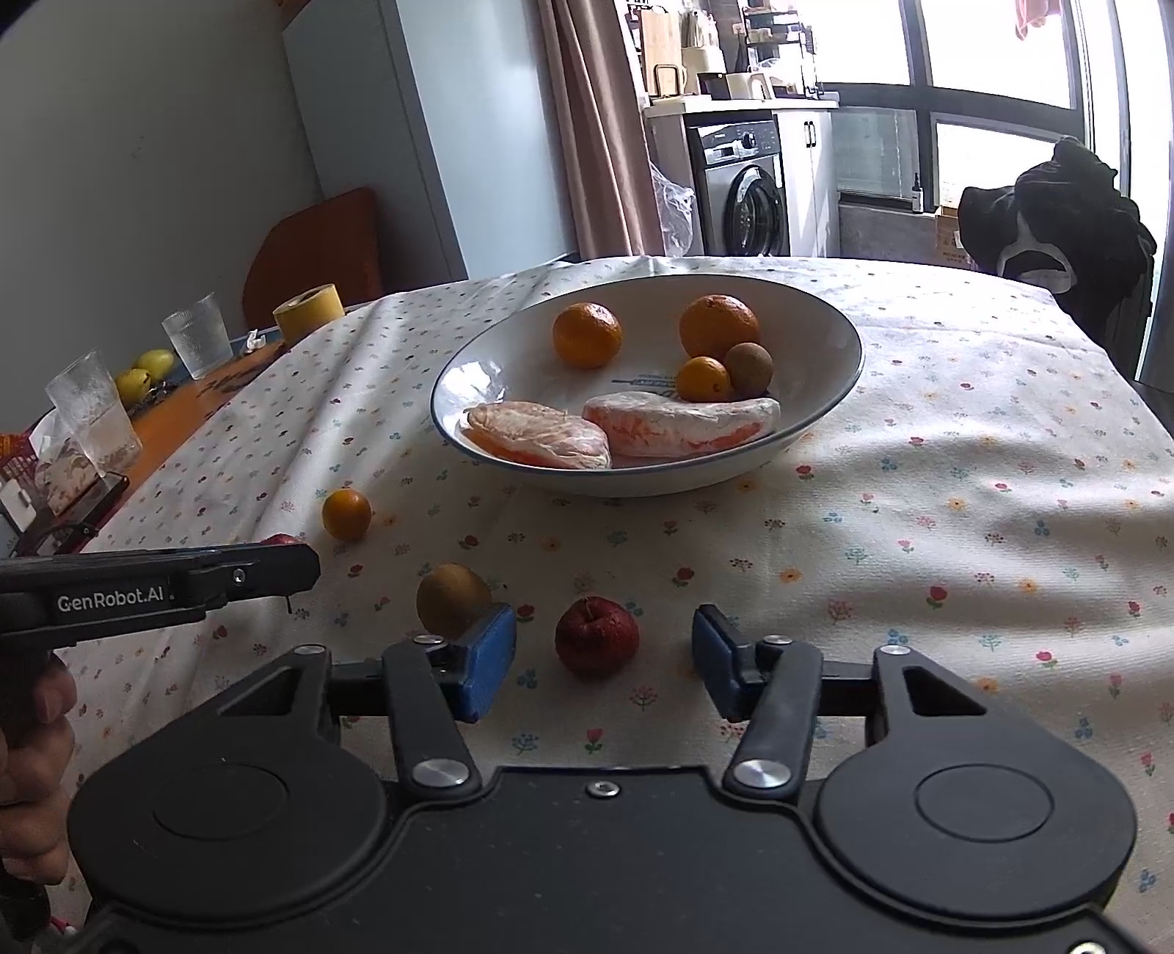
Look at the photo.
In a Cartesian frame with y pointing up over the image, would subtracting the y of the small red fruit located at (596,634) from the y of the yellow tape roll give a negative or positive number?

positive

To focus on the yellow tape roll instead of the brown kiwi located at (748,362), should a photographer set the lens farther or nearer?

farther

If this image had been mistakenly mirrored left-to-right, on which side of the small red fruit located at (596,634) would the yellow tape roll appear, right or left?

right

Suppose someone insists the yellow tape roll is not closer to the camera than the small red fruit located at (596,634). Are they wrong or right?

right

If y counts upward from the bottom of the image, does max(y of the brown kiwi, y of the small red fruit located at (596,634)) equal the y of the brown kiwi?

yes

Which half of the photo could be discarded by mistake without losing the yellow tape roll, right or left?

right

